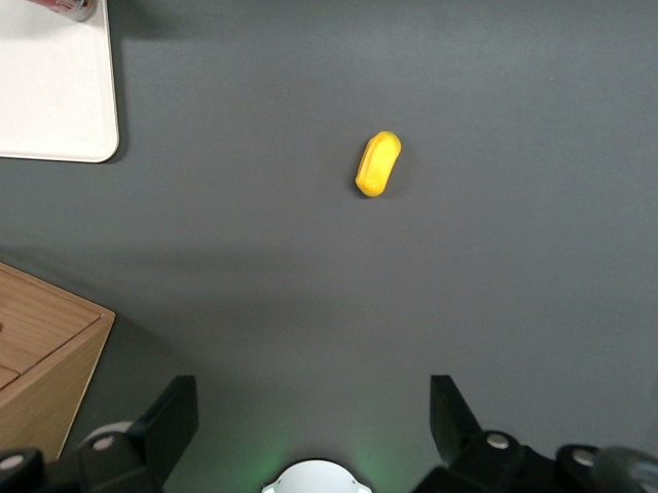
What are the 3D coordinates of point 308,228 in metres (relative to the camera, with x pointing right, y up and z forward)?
(-0.034, 0.026, 0.548)

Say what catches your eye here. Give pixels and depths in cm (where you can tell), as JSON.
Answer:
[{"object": "tray", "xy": [58, 104], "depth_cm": 49.6}, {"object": "bottle", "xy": [64, 9]}]

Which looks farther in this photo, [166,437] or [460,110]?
[460,110]

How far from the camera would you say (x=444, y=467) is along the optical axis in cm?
7.9

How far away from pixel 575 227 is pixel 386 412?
0.398 m

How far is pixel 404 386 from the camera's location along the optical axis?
0.621 metres

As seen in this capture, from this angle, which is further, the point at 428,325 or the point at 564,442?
the point at 564,442

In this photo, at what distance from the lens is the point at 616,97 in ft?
1.660

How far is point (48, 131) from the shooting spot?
505mm

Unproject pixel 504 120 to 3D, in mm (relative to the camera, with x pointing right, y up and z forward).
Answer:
(222, 165, 512)

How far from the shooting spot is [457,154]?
0.523 meters

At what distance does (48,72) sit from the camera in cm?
48.6

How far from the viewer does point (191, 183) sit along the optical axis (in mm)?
529

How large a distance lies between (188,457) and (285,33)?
66.0cm

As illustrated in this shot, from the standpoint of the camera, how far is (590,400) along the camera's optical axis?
2.084 ft

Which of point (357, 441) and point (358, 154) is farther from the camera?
point (357, 441)

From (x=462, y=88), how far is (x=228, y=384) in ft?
1.776

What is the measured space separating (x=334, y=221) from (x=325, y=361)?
0.719 ft
